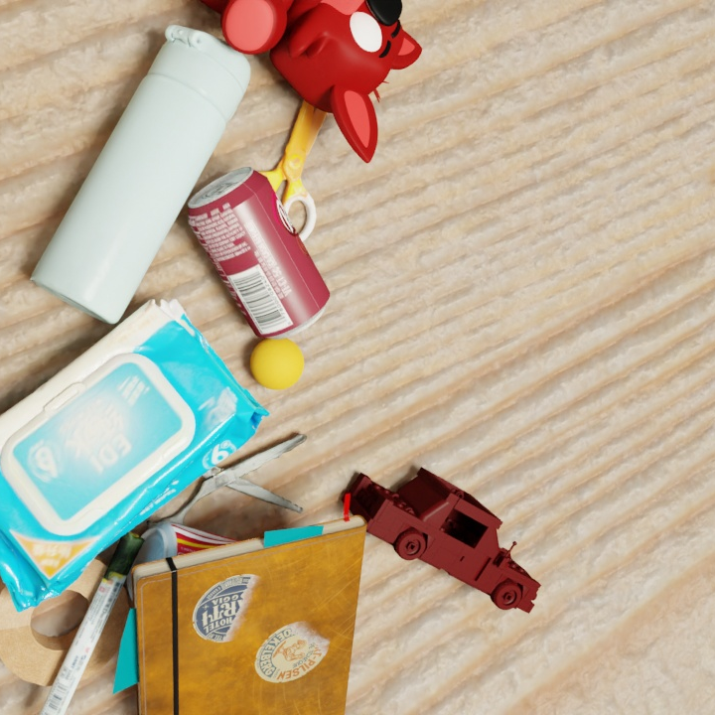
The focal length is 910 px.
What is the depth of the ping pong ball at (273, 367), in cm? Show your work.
Edge pixels: (249, 364), (304, 364)
Physical size across the line of sight ≈ 4.1 cm
Apparent size = 304 - 249 = 55 px
Distance = focal length × physical size / apparent size = 910 × 4.1 / 55 = 67.8 cm
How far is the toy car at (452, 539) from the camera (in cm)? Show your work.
Edge pixels: (350, 480), (539, 587)
Physical size across the line of sight ≈ 17.3 cm
Apparent size = √((539 - 350)² + (587 - 480)²) = 217 px
Distance = focal length × physical size / apparent size = 910 × 17.3 / 217 = 72.5 cm
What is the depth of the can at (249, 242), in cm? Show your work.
Edge pixels: (213, 179), (304, 327)
Physical size across the line of sight ≈ 12.4 cm
Apparent size = √((304 - 213)² + (327 - 179)²) = 174 px
Distance = focal length × physical size / apparent size = 910 × 12.4 / 174 = 64.9 cm
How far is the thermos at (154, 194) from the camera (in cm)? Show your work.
Edge pixels: (218, 39), (71, 305)
Physical size across the line of sight ≈ 20.7 cm
Apparent size = √((218 - 71)² + (305 - 39)²) = 304 px
Distance = focal length × physical size / apparent size = 910 × 20.7 / 304 = 62.0 cm
